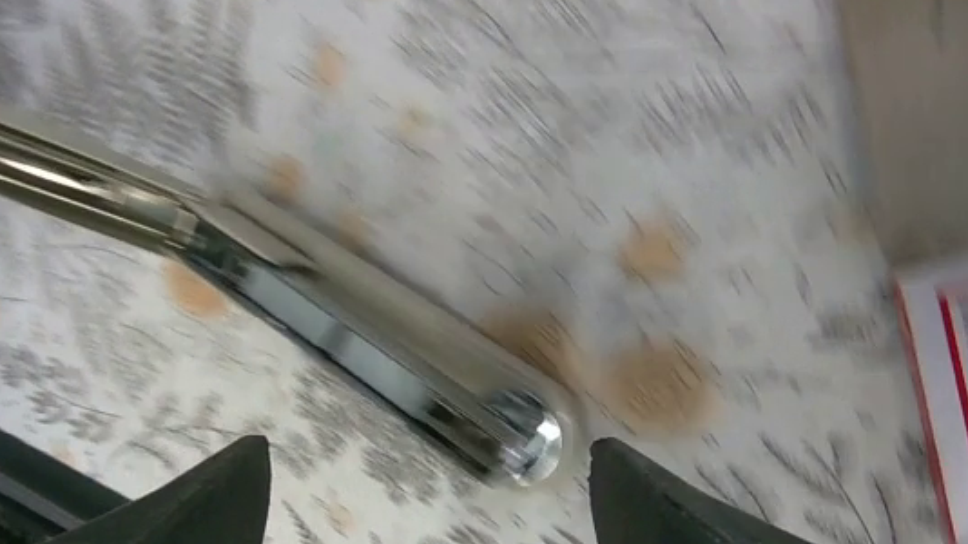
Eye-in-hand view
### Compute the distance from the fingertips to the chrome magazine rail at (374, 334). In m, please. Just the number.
0.070

